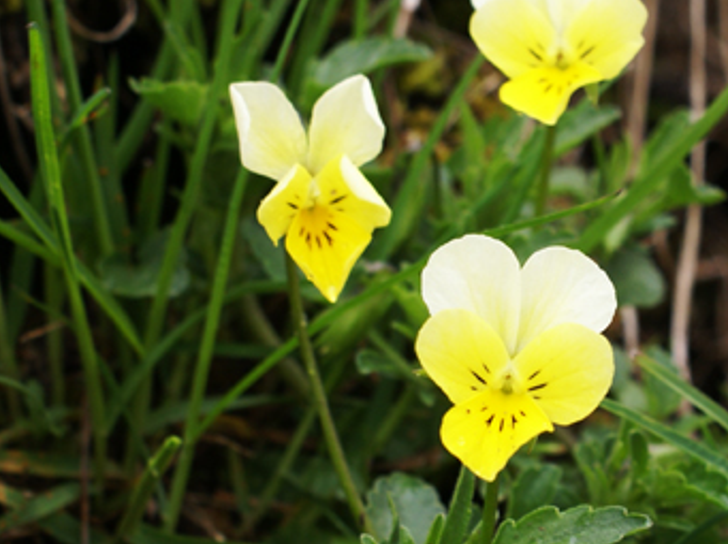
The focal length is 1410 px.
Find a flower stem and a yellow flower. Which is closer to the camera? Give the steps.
Flower stem: pixel (323, 402), depth ≈ 19.5 cm
Yellow flower: pixel (513, 344), depth ≈ 17.4 cm
Comparison: 17.4 < 19.5
Closer: yellow flower
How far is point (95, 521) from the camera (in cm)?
21.8
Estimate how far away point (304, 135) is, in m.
0.178
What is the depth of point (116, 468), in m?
0.222
